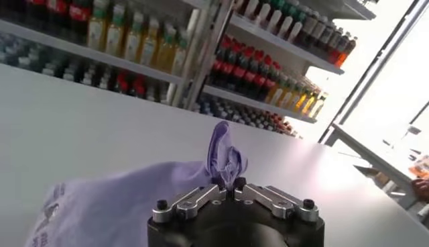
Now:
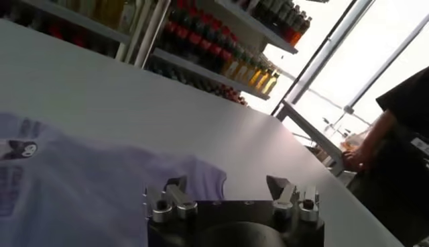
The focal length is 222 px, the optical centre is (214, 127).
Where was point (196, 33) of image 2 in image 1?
[240, 67]
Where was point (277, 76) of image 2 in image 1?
[323, 98]
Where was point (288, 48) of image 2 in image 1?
[333, 69]
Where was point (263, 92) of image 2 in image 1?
[309, 116]
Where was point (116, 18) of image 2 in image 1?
[170, 63]
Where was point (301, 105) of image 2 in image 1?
[352, 124]
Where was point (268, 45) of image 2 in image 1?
[311, 67]
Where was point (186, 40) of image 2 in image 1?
[231, 75]
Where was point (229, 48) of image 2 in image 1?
[273, 77]
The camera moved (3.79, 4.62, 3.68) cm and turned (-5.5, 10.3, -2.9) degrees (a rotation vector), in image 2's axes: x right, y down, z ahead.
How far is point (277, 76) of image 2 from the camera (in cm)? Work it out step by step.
Match in image 1: (323, 98)
Lens distortion: small
With the camera's turn undone = (323, 98) rotated by (5.5, -10.3, 2.9) degrees = (280, 83)
Shift in y = 83 - 76 = 7 px, too small to triangulate
Estimated depth ≈ 149.0 cm
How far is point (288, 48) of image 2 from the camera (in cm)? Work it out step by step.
Match in image 1: (333, 69)
Lens distortion: small
With the camera's turn undone = (333, 69) rotated by (5.5, -10.3, 2.9) degrees = (291, 56)
Shift in y = 56 - 48 = 8 px, too small to triangulate
Estimated depth ≈ 143.7 cm
